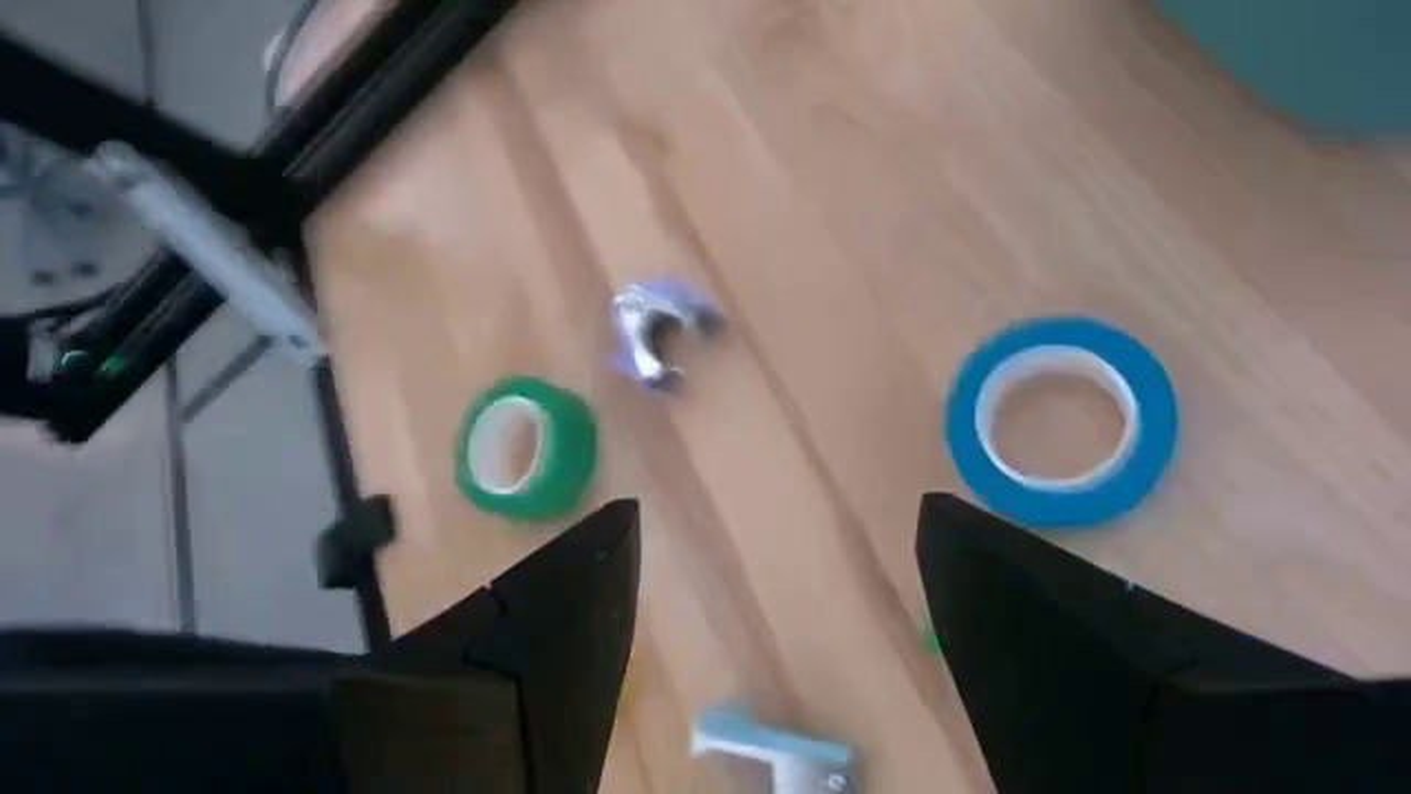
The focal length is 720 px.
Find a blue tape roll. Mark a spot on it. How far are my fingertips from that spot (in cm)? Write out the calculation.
Where the fingertips would meet: at (777, 524), depth ≈ 10.9 cm
Blue tape roll: at (1054, 342), depth ≈ 21.4 cm
Ahead = object depth - fingertip depth = 21.4 - 10.9 = 10.5 cm
Right of the fingertips ≈ 9.4 cm
Down from the fingertips ≈ -3.7 cm
Distance = sqrt(ahead^2 + right^2 + down^2) = sqrt(10.5^2 + 9.4^2 + (-3.7)^2) = 14.6 cm
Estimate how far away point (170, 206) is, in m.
0.398
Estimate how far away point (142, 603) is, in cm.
205.6
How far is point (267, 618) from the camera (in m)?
1.762
